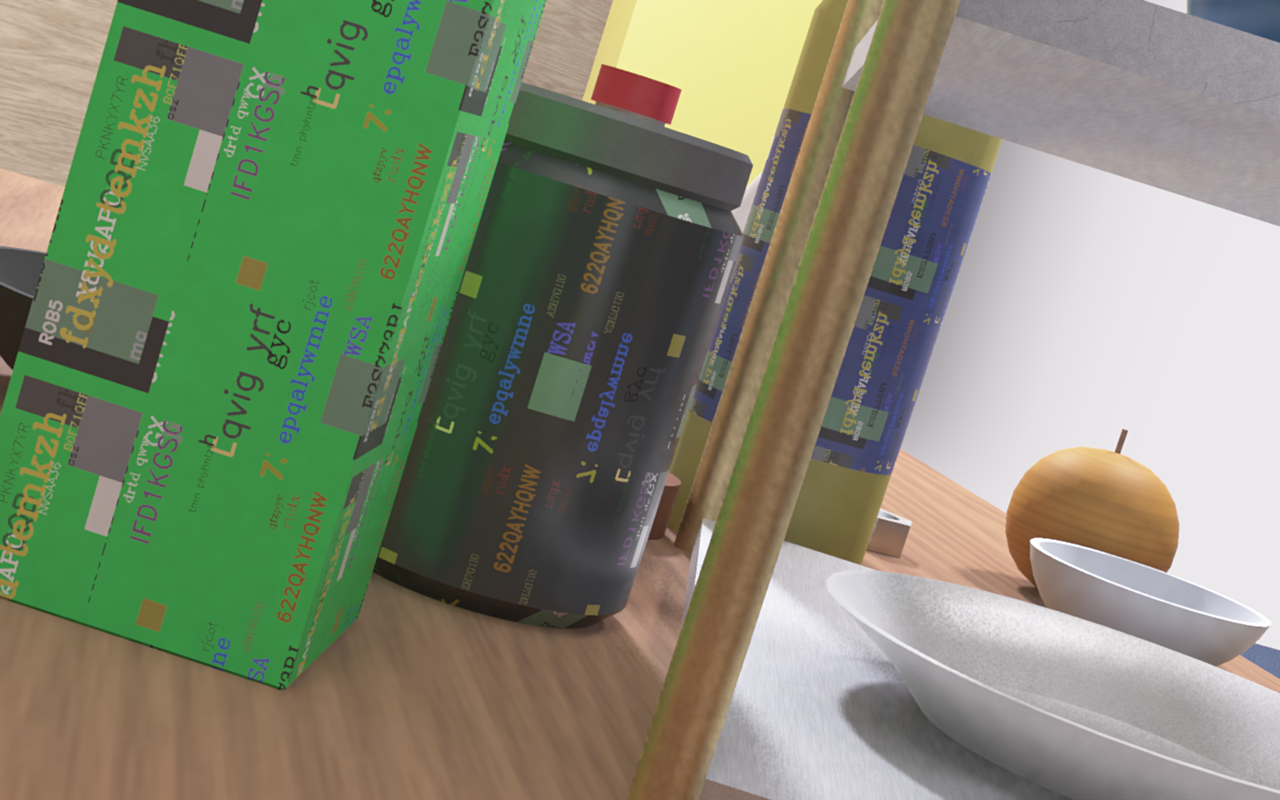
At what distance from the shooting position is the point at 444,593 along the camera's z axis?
0.519 metres

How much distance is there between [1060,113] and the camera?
0.516 metres

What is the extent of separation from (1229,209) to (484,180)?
31.4cm

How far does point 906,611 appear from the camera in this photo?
1.802ft

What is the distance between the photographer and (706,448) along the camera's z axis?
0.698m

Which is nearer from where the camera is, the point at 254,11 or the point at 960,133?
the point at 254,11

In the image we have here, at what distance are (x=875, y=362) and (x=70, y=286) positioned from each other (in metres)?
0.361

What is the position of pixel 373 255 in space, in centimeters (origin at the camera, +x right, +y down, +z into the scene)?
(-5.0, -2.7, 40.0)

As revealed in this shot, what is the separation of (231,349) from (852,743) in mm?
159

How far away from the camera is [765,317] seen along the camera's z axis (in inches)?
27.12

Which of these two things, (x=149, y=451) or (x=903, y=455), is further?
(x=903, y=455)

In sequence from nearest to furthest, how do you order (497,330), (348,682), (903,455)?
(348,682)
(497,330)
(903,455)

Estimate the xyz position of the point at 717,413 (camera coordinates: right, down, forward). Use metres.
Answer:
(0.026, 0.004, 0.697)

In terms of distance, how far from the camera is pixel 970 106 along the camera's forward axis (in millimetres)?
587

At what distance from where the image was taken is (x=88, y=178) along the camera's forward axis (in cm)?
40.2

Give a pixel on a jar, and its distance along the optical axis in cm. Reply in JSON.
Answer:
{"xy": [566, 365], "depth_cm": 51.0}

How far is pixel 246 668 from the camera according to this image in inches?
16.10

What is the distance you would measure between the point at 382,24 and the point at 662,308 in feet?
0.462
